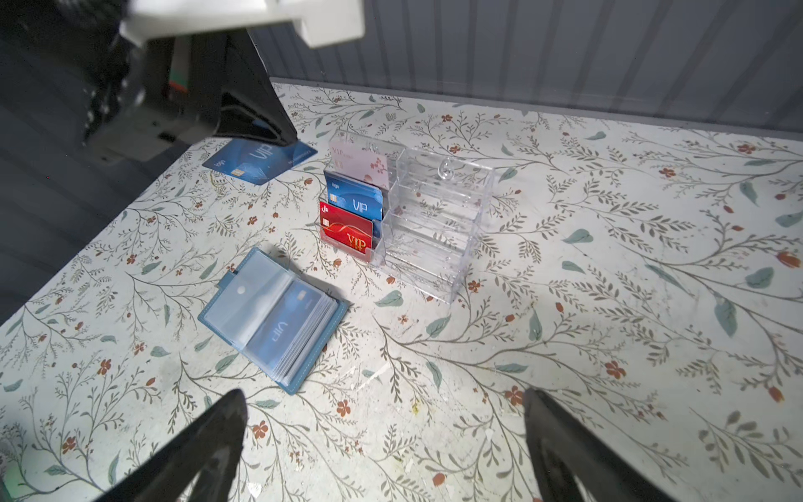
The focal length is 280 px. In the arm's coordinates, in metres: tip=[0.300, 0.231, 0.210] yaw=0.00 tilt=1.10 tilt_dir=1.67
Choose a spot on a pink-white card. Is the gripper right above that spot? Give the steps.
Pink-white card: pixel (364, 164)
Going straight down, the gripper lands at: (426, 440)
Gap right in the image ≈ -0.045 m
Gap up in the image ≈ 0.254 m
Image right, in the arm's axes = (cos(yaw), sin(yaw)) = (cos(0.00), sin(0.00)) = (1.000, 0.000)
Image up, in the arm's axes = (-sin(yaw), cos(yaw)) = (0.000, 1.000)
Move = gap right · image right + gap up · image up = -0.045 · (1.000, 0.000) + 0.254 · (0.000, 1.000) = (-0.045, 0.254) m
Target = tip + move = (0.300, 0.231) + (-0.045, 0.254) = (0.255, 0.485) m
Distance to move = √((-0.045)² + 0.254²) = 0.258 m
Lined up (within 0.02 m)? 0.258 ≥ 0.02, so no
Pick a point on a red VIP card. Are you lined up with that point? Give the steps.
Red VIP card: pixel (347, 227)
Going straight down, the gripper lands at: (426, 440)
Gap right in the image ≈ -0.078 m
Gap up in the image ≈ 0.211 m
Image right, in the arm's axes = (cos(yaw), sin(yaw)) = (cos(0.00), sin(0.00)) = (1.000, 0.000)
Image up, in the arm's axes = (-sin(yaw), cos(yaw)) = (0.000, 1.000)
Move = gap right · image right + gap up · image up = -0.078 · (1.000, 0.000) + 0.211 · (0.000, 1.000) = (-0.078, 0.211) m
Target = tip + move = (0.300, 0.231) + (-0.078, 0.211) = (0.222, 0.442) m
Distance to move = √((-0.078)² + 0.211²) = 0.225 m
Lined up (within 0.02 m)? 0.225 ≥ 0.02, so no
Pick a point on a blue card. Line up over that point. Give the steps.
Blue card: pixel (355, 195)
Going straight down, the gripper lands at: (426, 440)
Gap right in the image ≈ -0.060 m
Gap up in the image ≈ 0.230 m
Image right, in the arm's axes = (cos(yaw), sin(yaw)) = (cos(0.00), sin(0.00)) = (1.000, 0.000)
Image up, in the arm's axes = (-sin(yaw), cos(yaw)) = (0.000, 1.000)
Move = gap right · image right + gap up · image up = -0.060 · (1.000, 0.000) + 0.230 · (0.000, 1.000) = (-0.060, 0.230) m
Target = tip + move = (0.300, 0.231) + (-0.060, 0.230) = (0.240, 0.461) m
Distance to move = √((-0.060)² + 0.230²) = 0.238 m
Already lined up (within 0.02 m)? 0.238 ≥ 0.02, so no
